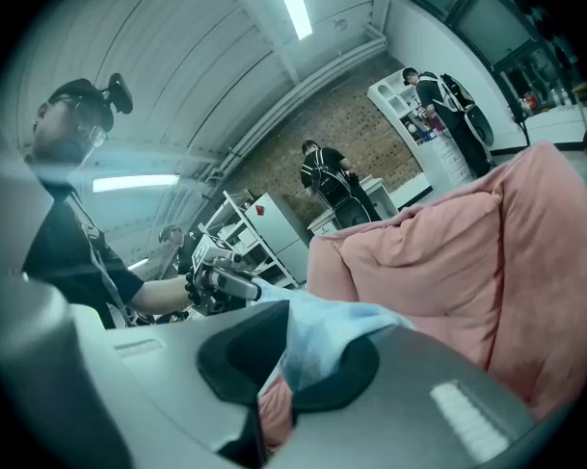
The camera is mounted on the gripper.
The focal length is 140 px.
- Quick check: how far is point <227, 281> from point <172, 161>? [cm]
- Just about 260.1 centimeters.
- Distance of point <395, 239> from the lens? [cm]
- Close to 26.5 centimeters.
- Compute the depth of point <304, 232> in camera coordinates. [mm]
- About 2313 millimeters.
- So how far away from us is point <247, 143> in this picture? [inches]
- I'd say 84.6 inches.
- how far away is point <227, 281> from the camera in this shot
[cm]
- It's about 21.2 centimeters away.
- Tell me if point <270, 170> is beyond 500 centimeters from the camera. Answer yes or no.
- No
